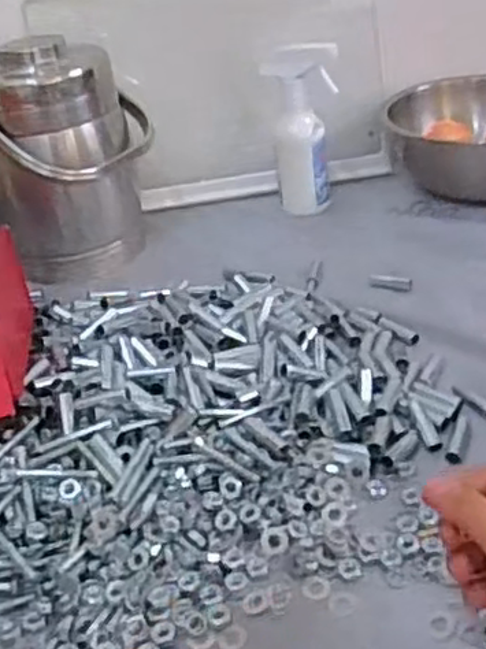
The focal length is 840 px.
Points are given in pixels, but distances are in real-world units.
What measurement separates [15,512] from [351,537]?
216 millimetres

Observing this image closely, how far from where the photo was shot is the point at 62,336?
732 millimetres

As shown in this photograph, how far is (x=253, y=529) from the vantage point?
0.54m

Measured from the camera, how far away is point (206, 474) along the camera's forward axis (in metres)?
0.57

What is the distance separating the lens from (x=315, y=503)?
55.5cm

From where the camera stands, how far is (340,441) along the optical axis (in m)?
0.59

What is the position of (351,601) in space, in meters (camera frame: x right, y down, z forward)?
(0.062, 0.156, 0.495)

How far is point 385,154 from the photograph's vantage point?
3.286 feet

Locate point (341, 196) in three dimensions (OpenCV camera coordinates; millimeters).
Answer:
(117, -152, 981)

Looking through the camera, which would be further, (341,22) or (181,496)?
(341,22)

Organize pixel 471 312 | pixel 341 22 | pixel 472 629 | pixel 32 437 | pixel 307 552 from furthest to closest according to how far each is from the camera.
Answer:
1. pixel 341 22
2. pixel 471 312
3. pixel 32 437
4. pixel 307 552
5. pixel 472 629

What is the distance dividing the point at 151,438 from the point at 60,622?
0.438 feet

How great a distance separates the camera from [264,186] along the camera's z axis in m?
1.00

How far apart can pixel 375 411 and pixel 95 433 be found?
0.644 ft

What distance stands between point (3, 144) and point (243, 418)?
1.283 ft

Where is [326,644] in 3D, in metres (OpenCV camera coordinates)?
(0.045, 0.172, 0.474)

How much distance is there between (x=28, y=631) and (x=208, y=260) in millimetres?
455

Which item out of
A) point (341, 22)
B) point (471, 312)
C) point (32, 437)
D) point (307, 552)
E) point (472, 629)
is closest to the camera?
point (472, 629)

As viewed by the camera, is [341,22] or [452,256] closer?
[452,256]

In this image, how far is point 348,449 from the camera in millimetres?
587

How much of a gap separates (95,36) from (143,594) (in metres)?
0.69

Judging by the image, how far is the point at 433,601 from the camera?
1.588ft
